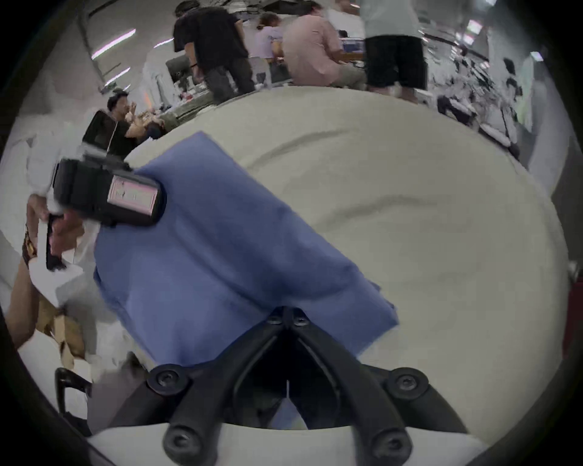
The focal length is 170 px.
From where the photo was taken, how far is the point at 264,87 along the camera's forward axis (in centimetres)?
126.3

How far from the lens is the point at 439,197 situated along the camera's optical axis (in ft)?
0.622

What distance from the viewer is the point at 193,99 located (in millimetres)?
1265

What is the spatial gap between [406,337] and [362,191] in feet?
0.583

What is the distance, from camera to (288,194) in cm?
22.5

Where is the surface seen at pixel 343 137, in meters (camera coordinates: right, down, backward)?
(0.105, -0.194, -0.305)

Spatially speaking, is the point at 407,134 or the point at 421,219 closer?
the point at 421,219

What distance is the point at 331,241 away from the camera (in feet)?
0.581

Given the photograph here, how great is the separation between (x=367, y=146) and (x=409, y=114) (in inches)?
14.52

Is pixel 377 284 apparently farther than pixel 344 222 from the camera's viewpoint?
No

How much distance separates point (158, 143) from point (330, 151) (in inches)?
33.99

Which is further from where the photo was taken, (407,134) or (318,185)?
(407,134)

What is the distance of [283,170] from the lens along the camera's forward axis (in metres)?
0.258

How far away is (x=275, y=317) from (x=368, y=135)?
37.1 centimetres

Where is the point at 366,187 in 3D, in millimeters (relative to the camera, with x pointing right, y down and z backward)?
(101, -62, -215)

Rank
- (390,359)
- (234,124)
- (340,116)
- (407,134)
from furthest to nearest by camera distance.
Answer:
(234,124), (340,116), (407,134), (390,359)

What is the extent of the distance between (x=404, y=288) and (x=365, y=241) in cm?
6.3

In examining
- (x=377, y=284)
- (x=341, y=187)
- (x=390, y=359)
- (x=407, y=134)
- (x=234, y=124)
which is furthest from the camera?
(x=234, y=124)

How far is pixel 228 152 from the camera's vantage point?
13.08 inches

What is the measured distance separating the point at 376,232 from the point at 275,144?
0.843ft

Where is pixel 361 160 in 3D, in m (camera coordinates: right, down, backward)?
(0.115, -0.119, -0.252)

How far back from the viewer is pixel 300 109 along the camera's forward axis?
17.91 inches

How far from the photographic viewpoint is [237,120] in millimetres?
483
